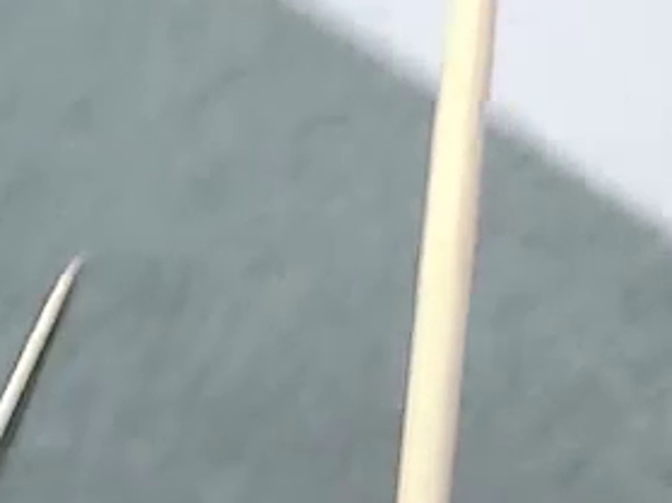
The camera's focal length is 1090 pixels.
### How far back from the lens is pixel (357, 369)? (in cm) No need to be exact.
Looks like 46 centimeters.

### From the viewpoint of this shot, is pixel (538, 143) under 80 centimeters away?
yes

### Find the distance between pixel (217, 251) and the camera. (in cm) No need to be exact.
50 centimeters, roughly.

### Could you estimate how far pixel (167, 25) is from the camera? (in cm) No need to be exact.
I'd say 60 centimeters.

### Is pixel (560, 227) less than 37 centimeters from the camera?
no

### how far between pixel (538, 143) and pixel (167, 25)
(in cm) No need to be exact.
It comes to 20 centimeters.

